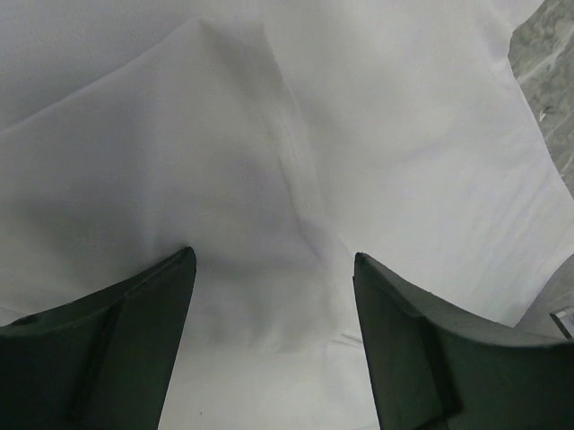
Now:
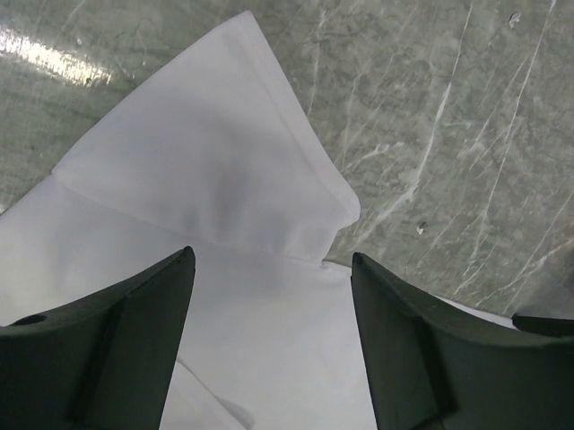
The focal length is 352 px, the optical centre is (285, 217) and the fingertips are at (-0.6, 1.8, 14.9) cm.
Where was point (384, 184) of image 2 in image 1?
[540, 30]
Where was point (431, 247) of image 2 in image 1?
[544, 143]
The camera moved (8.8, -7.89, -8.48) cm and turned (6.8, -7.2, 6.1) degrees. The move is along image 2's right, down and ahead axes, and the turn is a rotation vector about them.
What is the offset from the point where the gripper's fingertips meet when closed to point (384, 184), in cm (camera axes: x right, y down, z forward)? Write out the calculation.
Same point in image 1: (540, 30)
Lens distortion: small
Without the rotation = (540, 30) rotated by (-6.8, 7.2, -6.1) degrees = (574, 36)
Shift in x = 574 - 384 = 190 px
Pixels from centre = 574 - 285 = 289 px
Depth = (focal length * move right - pixels from centre * move ahead) / shift = (352 * 8.8 - 289 * (-8.48)) / 190 = (3097.6 - (-2450.72)) / 190 = 5548.32 / 190 = 29.2 cm
Right of the camera = (x - centre x) * depth / focal length = (384 - 285) * 29.2 / 352 = 8.2 cm
Down from the camera = (y - centre y) * depth / focal length = (184 - 217) * 29.2 / 352 = -2.7 cm
From the fingertips = (right, down, depth) - fingertips = (8.2, -2.7, 29.2) - (-0.6, 1.8, 14.9) = (8.8, -4.5, 14.3) cm
If I closed now, would that point be between the fingertips? no
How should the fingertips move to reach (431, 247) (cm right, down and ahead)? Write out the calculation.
Same point in image 1: (544, 143)
Lens distortion: small
Without the rotation = (544, 143) rotated by (-6.8, 7.2, -6.1) degrees = (604, 149)
Shift in x = 604 - 431 = 173 px
Pixels from centre = 604 - 285 = 319 px
Depth = (focal length * move right - pixels from centre * move ahead) / shift = (352 * 8.8 - 319 * (-8.48)) / 173 = (3097.6 - (-2705.12)) / 173 = 5802.72 / 173 = 33.5 cm
Right of the camera = (x - centre x) * depth / focal length = (431 - 285) * 33.5 / 352 = 13.9 cm
Down from the camera = (y - centre y) * depth / focal length = (247 - 217) * 33.5 / 352 = 2.9 cm
From the fingertips = (right, down, depth) - fingertips = (13.9, 2.9, 33.5) - (-0.6, 1.8, 14.9) = (14.5, 1.1, 18.6) cm
If I closed now, would that point be between the fingertips? no
